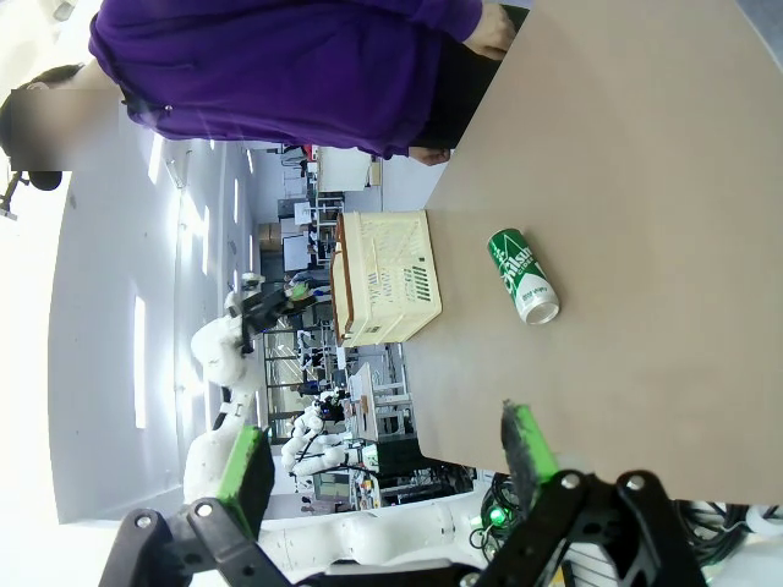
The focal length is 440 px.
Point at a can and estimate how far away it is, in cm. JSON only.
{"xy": [536, 302], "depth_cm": 50.5}
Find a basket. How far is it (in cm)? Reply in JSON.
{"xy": [384, 281], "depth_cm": 95.4}
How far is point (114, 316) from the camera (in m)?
2.782
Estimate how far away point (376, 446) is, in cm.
306.6
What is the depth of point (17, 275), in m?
1.799
